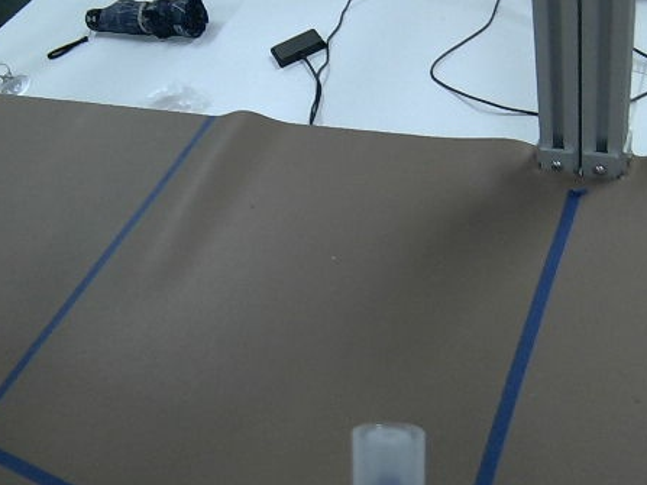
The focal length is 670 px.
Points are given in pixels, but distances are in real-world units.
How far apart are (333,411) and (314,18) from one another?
737 millimetres

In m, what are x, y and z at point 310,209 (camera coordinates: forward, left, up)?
(0.606, 0.012, 0.030)

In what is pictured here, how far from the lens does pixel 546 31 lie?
0.457 m

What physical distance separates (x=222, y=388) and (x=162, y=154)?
319mm

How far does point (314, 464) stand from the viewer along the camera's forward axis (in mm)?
443

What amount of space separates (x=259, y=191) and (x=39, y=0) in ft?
3.321

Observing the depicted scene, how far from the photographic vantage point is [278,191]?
24.96 inches

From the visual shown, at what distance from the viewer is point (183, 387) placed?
0.515 m

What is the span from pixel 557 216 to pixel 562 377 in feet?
0.461

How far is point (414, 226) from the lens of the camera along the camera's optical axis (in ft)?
1.826

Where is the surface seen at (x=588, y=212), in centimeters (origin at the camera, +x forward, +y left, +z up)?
(51.4, -20.4, 2.3)

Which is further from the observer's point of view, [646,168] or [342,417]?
[646,168]

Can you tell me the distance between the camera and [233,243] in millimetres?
605

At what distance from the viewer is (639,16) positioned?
0.820 meters

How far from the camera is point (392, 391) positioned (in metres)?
0.463

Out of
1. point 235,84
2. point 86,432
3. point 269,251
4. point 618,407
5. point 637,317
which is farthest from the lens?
point 235,84

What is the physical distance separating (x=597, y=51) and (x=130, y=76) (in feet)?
2.655

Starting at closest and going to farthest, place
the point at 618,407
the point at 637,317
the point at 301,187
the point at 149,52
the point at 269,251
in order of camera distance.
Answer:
the point at 618,407 < the point at 637,317 < the point at 269,251 < the point at 301,187 < the point at 149,52

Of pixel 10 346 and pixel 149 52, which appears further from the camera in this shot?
pixel 149 52

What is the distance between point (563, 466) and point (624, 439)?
4.0cm

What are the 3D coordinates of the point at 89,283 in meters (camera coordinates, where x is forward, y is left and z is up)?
(0.625, 0.219, -0.038)

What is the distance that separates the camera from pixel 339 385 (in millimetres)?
477

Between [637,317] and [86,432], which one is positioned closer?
[637,317]
